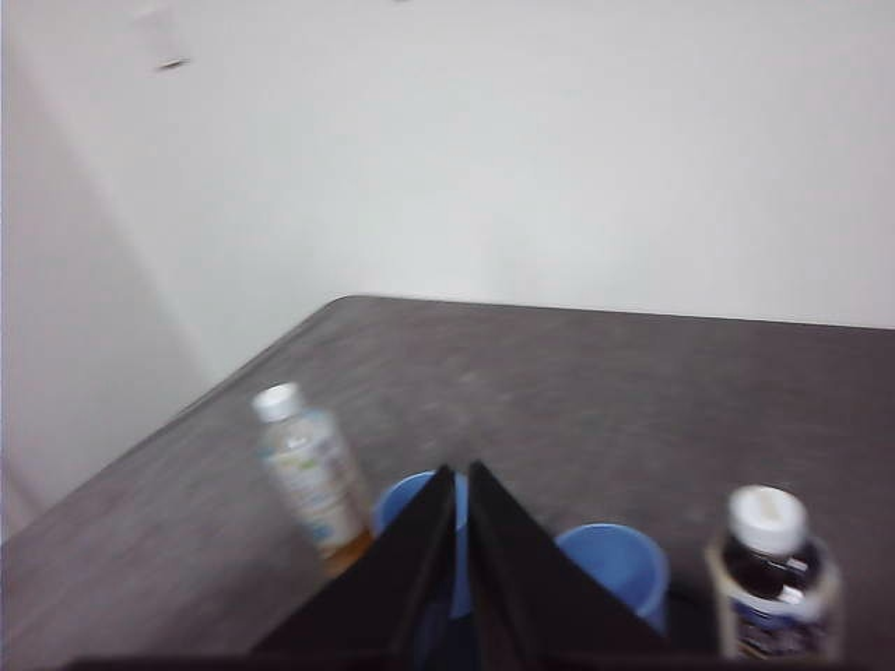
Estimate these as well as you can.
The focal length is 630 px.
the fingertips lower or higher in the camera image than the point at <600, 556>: higher
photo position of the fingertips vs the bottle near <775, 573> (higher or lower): higher
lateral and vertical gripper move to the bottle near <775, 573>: right by 15.5 centimeters, down by 15.1 centimeters
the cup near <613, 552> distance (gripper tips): 37.7 centimeters
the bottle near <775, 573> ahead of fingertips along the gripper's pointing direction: 14.3 centimeters
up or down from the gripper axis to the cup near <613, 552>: down
